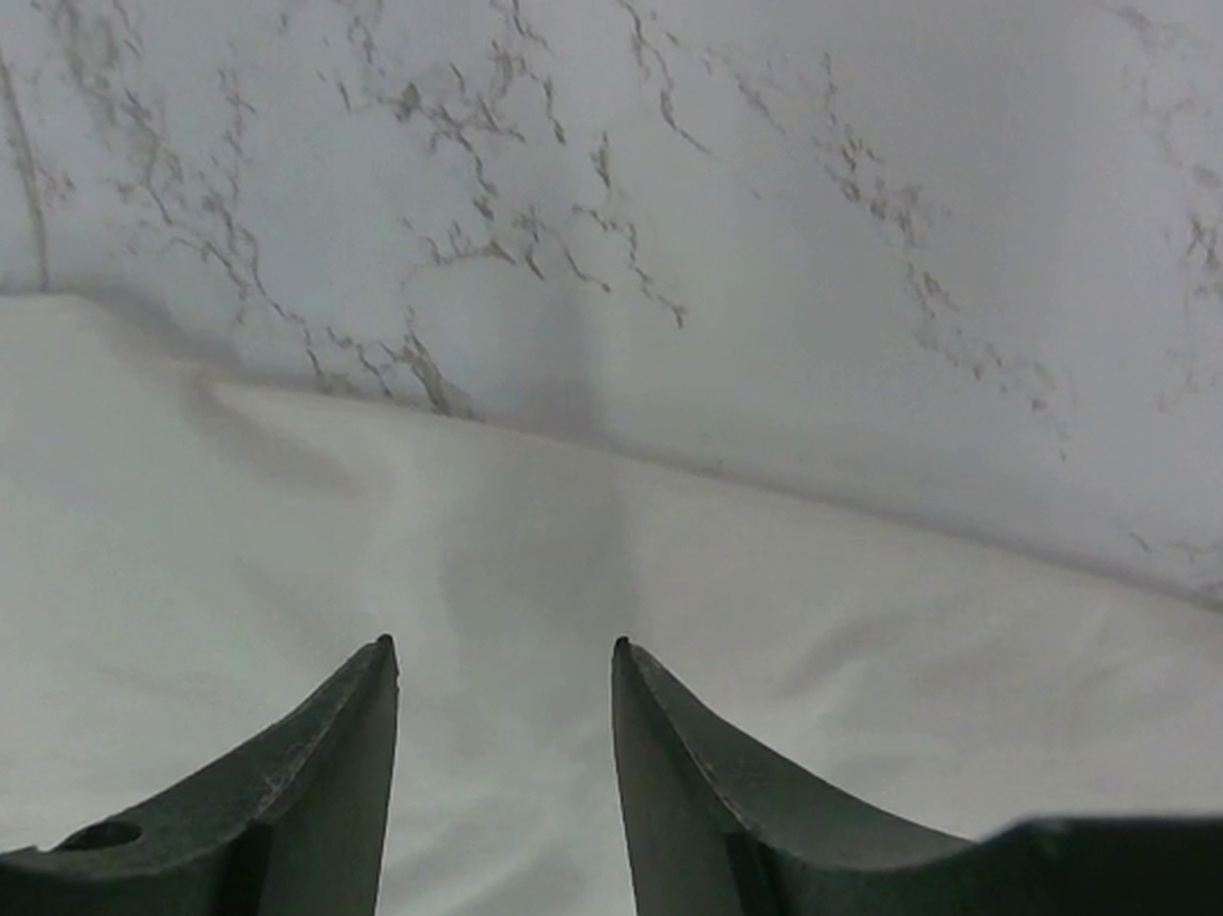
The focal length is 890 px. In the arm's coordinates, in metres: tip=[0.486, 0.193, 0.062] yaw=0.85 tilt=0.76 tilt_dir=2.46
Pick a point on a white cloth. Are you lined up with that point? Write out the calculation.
White cloth: pixel (91, 551)
Where the gripper would land if lowered vertically: (512, 620)
Offset right in the picture: about -0.090 m
Offset up in the picture: about 0.015 m
Picture right, in the arm's axes = (cos(yaw), sin(yaw)) = (cos(0.85), sin(0.85)) = (0.660, 0.751)
Picture up, in the arm's axes = (-sin(yaw), cos(yaw)) = (-0.751, 0.660)
Move = offset right * picture right + offset up * picture up = -0.090 * (0.660, 0.751) + 0.015 * (-0.751, 0.660) = (-0.071, -0.058) m
Target = tip + move = (0.486, 0.193) + (-0.071, -0.058) = (0.415, 0.135) m
Distance to move = sqrt((-0.071)^2 + (-0.058)^2) = 0.092 m
Lined up (within 0.02 m)? 0.092 >= 0.02, so no
